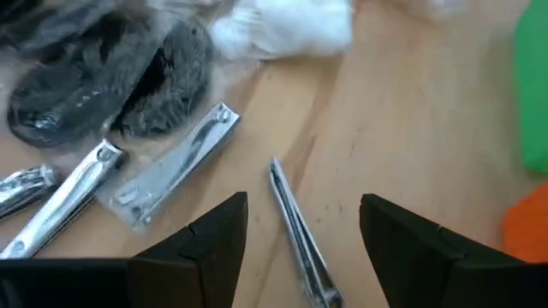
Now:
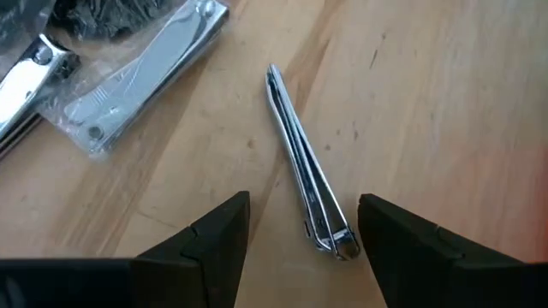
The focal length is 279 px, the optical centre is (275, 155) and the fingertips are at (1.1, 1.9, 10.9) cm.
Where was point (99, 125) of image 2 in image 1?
[140, 205]
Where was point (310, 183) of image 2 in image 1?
[305, 251]
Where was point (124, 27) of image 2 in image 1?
[163, 129]
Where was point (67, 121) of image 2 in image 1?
[115, 203]
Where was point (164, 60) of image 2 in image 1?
[191, 155]
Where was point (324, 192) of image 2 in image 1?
[317, 259]
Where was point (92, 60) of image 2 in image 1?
[137, 154]
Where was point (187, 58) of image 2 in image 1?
[208, 153]
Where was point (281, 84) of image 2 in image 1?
[280, 171]
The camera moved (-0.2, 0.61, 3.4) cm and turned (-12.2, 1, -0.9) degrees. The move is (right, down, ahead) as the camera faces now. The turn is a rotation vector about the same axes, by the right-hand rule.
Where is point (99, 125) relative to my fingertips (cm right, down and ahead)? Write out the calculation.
In image 1: (140, 205)
Lens distortion: small
With the camera's turn undone = (140, 205) rotated by (12.2, -1, 0.9) degrees = (136, 143)
Disparity in x = 136 − 99 = 37 px
Pixels from centre = 136 − 275 = -139 px
Depth = (focal length × move right − pixels from centre × move ahead) ÷ disparity = (279 × (-0.2) − (-139) × 3.4) ÷ 37 = (-55.8 − (-472.6)) ÷ 37 = 416.8 ÷ 37 = 11.3 cm
Right of the camera = (x − centre x) × depth ÷ focal length = (99 − 275) × 11.3 ÷ 279 = -7.1 cm
Down from the camera = (y − centre y) × depth ÷ focal length = (125 − 155) × 11.3 ÷ 279 = -1.2 cm
Offset = (right, down, depth) − fingertips = (-7.1, -1.2, 11.3) − (1.1, 1.9, 10.9) = (-8.2, -3.1, 0.4) cm
Is that point where the fingertips would close? no
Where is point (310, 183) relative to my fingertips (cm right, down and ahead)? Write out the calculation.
In image 1: (305, 251)
Lens distortion: small
With the camera's turn undone = (305, 251) rotated by (12.2, -1, 0.9) degrees = (298, 188)
Disparity in x = 298 − 310 = -12 px
Pixels from centre = 298 − 275 = 23 px
Depth = (focal length × move right − pixels from centre × move ahead) ÷ disparity = (279 × (-0.2) − 23 × 3.4) ÷ (-12) = (-55.8 − 78.2) ÷ (-12) = -134 ÷ (-12) = 11.2 cm
Right of the camera = (x − centre x) × depth ÷ focal length = (310 − 275) × 11.2 ÷ 279 = 1.4 cm
Down from the camera = (y − centre y) × depth ÷ focal length = (183 − 155) × 11.2 ÷ 279 = 1.1 cm
Offset = (right, down, depth) − fingertips = (1.4, 1.1, 11.2) − (1.1, 1.9, 10.9) = (0.3, -0.8, 0.3) cm
Is that point where the fingertips would close? maybe
